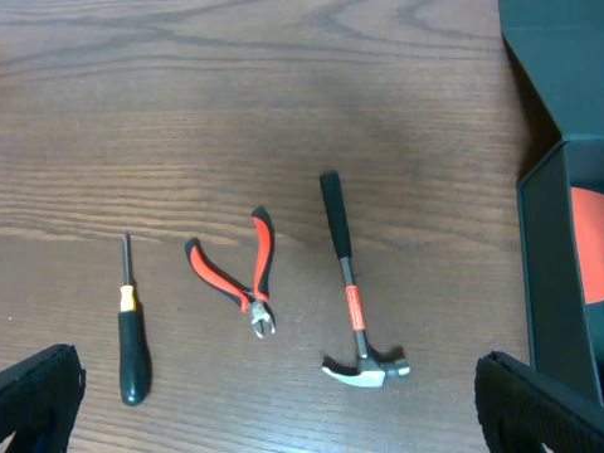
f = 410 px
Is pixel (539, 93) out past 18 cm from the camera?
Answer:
Yes.
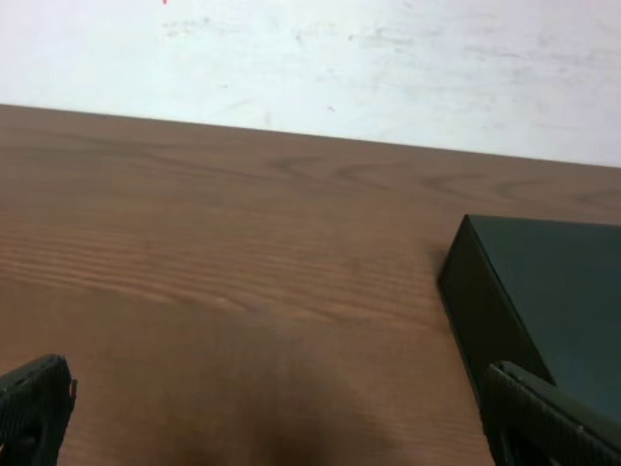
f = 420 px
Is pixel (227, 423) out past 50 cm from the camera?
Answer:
No.
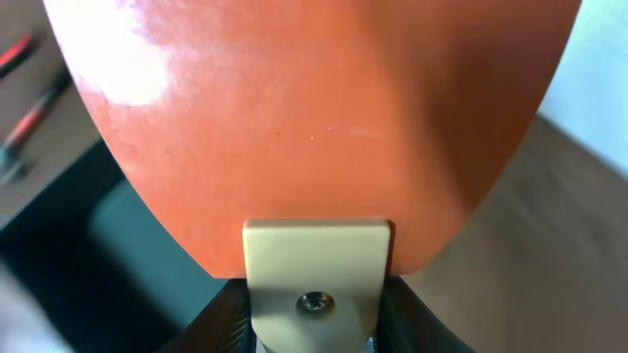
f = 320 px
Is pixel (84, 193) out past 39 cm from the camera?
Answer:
No.
